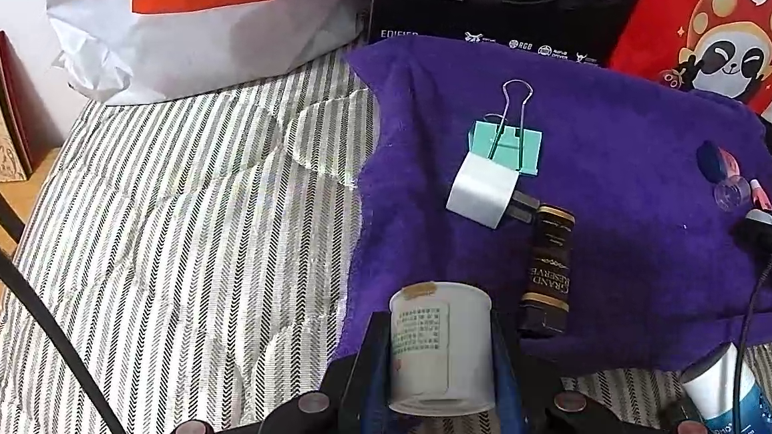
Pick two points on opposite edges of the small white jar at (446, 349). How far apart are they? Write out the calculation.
Real size: about 2.6 cm
Edges: (391, 349), (492, 349)
Apparent size = 492 - 391 = 101 px
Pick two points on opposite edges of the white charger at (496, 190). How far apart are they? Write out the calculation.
Real size: about 3.1 cm
Edges: (482, 224), (506, 167)
Apparent size = sqrt((506 - 482)^2 + (224 - 167)^2) = 62 px
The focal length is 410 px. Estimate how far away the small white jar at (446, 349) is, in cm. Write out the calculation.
Distance from the camera = focal length * real size / apparent size = 410 * 2.6 / 101 = 10.6 cm
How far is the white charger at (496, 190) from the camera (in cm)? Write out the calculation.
Distance from the camera = focal length * real size / apparent size = 410 * 3.1 / 62 = 20.5 cm
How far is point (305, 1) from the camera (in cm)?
21.8
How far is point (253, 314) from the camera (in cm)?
17.0
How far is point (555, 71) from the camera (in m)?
0.273
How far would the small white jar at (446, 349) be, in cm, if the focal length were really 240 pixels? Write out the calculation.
Distance from the camera = focal length * real size / apparent size = 240 * 2.6 / 101 = 6.2 cm
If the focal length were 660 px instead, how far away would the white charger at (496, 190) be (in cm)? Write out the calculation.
Distance from the camera = focal length * real size / apparent size = 660 * 3.1 / 62 = 33.0 cm
